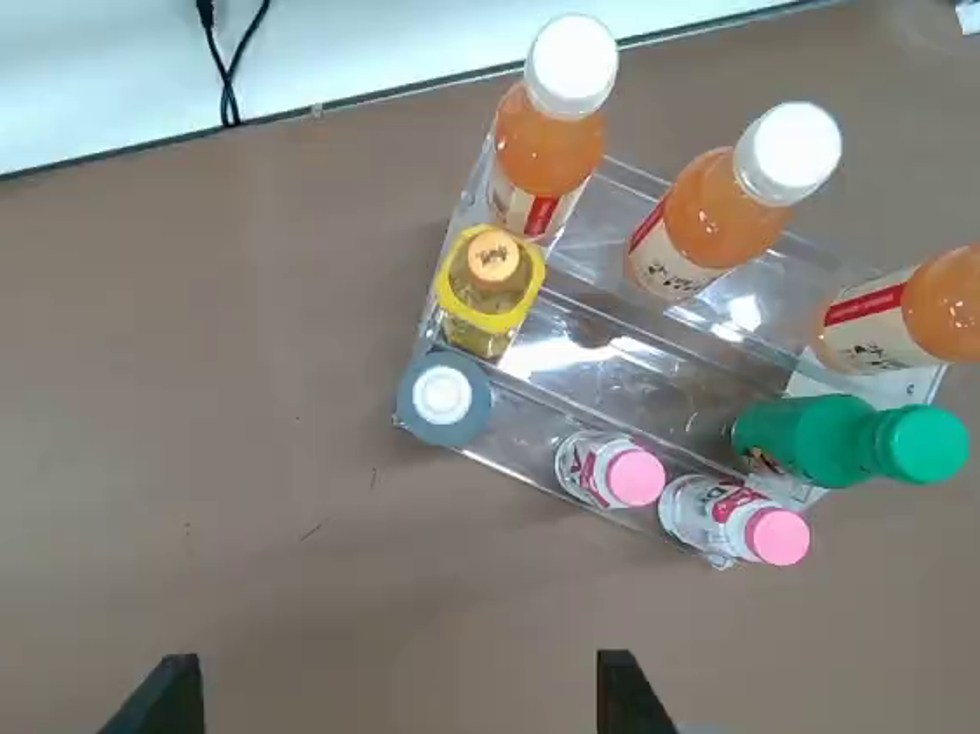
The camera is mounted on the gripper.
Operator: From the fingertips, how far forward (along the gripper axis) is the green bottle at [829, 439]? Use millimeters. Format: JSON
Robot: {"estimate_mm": 285}
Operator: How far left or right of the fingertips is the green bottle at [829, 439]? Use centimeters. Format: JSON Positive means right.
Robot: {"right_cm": 26.0}
